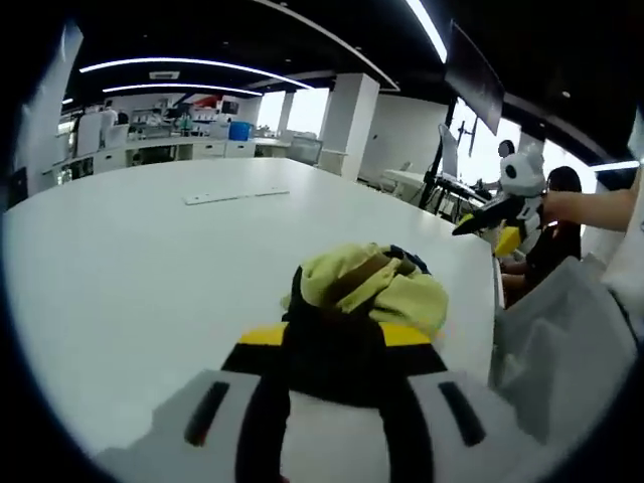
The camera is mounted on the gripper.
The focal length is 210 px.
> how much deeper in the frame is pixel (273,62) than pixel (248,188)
About 321.5 centimeters
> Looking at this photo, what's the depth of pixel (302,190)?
About 63.5 centimeters
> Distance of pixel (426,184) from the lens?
About 96.1 centimeters
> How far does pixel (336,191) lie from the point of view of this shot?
About 71.7 centimeters
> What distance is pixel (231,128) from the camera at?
About 234.3 centimeters
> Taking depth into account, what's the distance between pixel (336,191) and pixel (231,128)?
About 246.3 centimeters
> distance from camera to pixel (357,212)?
About 55.6 centimeters
